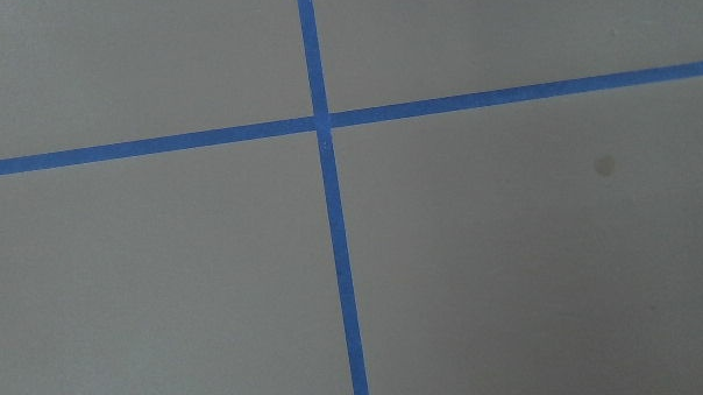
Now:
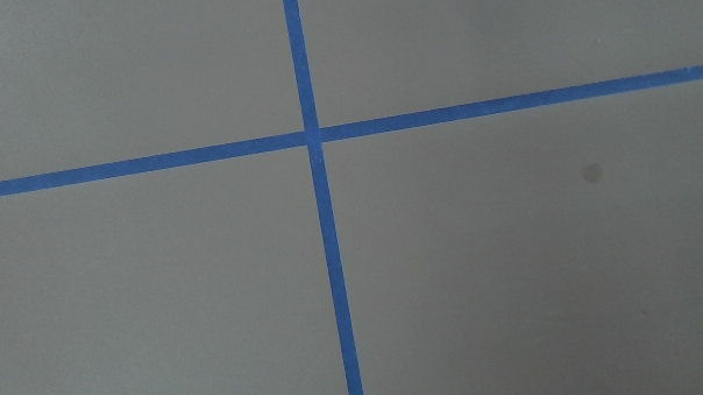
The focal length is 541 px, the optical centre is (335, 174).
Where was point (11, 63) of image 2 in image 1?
[15, 39]
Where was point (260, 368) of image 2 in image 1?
[263, 356]
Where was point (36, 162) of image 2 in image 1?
[39, 141]
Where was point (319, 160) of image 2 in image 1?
[328, 145]
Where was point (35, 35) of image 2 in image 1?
[41, 11]
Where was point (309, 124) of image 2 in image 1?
[318, 109]
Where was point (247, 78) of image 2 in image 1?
[256, 61]
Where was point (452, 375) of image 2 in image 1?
[457, 367]
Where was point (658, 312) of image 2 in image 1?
[666, 308]
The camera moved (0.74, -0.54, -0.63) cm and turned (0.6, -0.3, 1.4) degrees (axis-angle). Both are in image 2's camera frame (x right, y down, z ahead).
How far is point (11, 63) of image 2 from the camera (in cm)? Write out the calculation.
Match in image 1: (15, 39)
Lens distortion: small
With the camera's turn undone = (15, 39) rotated by (-0.6, 0.3, -1.4) degrees = (16, 53)
Shift in y = 53 - 63 = -10 px
Pixels from centre = 53 - 174 = -121 px
Depth = (focal length × move down - pixels from centre × move ahead) / shift = (541 × (-0.54) - (-121) × (-0.63)) / (-10) = (-292.14 - 76.23) / (-10) = -368.37 / (-10) = 36.8 cm
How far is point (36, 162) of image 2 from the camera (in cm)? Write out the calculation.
Match in image 1: (39, 141)
Lens distortion: small
With the camera's turn undone = (39, 141) rotated by (-0.6, 0.3, -1.4) degrees = (42, 154)
Shift in y = 154 - 162 = -8 px, too small to triangulate
Depth ≈ 36.7 cm
